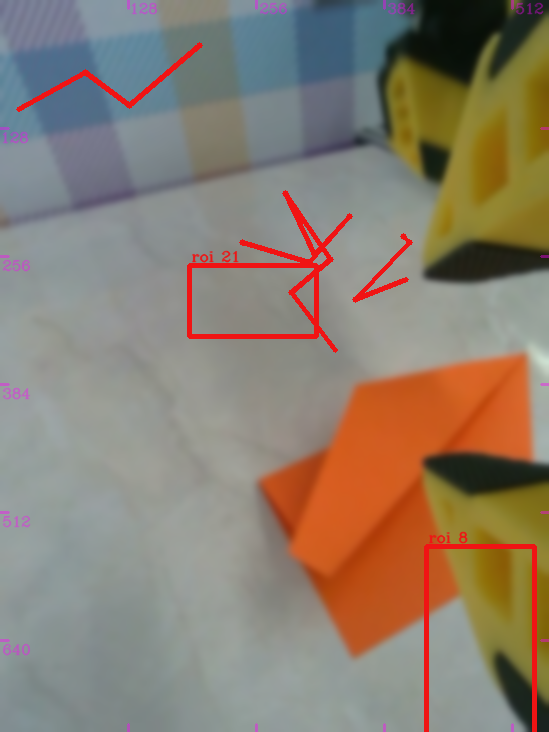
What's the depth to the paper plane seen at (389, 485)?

8.2 inches.

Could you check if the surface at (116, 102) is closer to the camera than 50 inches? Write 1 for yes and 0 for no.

1

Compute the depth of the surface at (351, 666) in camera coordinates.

6.8 inches.

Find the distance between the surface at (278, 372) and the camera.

11.9 inches.

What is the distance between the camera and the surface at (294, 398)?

11.1 inches.

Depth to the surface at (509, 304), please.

13.0 inches.

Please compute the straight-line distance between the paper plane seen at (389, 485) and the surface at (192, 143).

23.4 inches.

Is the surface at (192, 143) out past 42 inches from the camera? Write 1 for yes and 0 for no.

0

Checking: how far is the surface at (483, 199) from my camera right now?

2.7 inches.

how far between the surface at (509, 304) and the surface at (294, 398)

7.1 inches.

